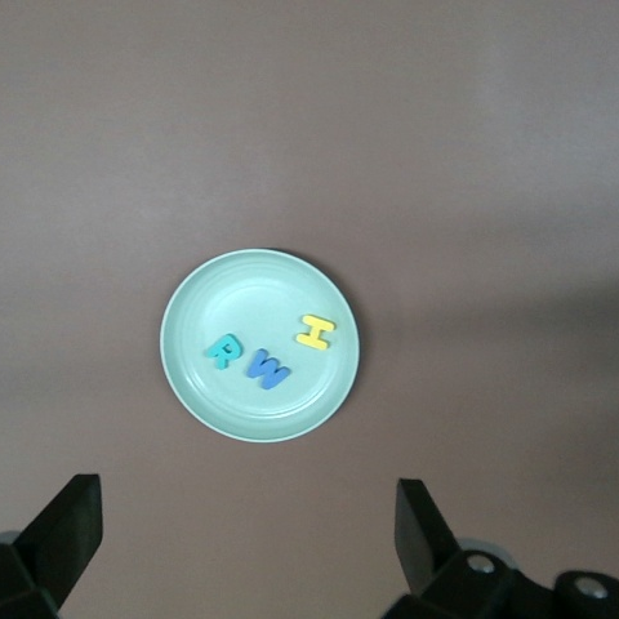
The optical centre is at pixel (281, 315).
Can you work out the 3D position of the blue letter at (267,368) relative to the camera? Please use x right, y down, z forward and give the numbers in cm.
[-1.4, 5.5, 51.9]
